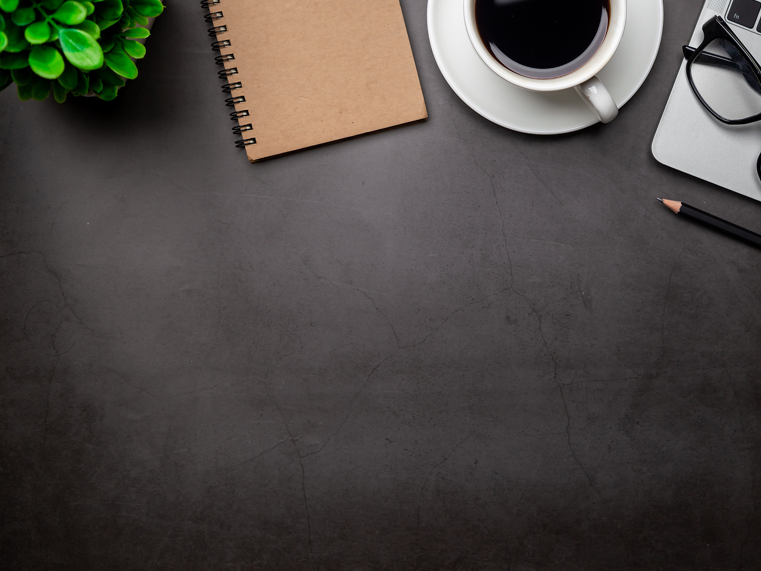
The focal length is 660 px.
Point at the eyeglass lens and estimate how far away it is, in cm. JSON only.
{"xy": [728, 81], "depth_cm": 39.0}
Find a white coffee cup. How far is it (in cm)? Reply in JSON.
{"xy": [612, 35], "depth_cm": 35.0}
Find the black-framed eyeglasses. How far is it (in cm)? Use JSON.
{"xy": [757, 103], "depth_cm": 39.0}
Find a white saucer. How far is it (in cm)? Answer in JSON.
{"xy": [511, 95], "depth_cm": 38.1}
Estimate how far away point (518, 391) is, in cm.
40.9
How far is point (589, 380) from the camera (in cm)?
40.8
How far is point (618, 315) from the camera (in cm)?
41.0
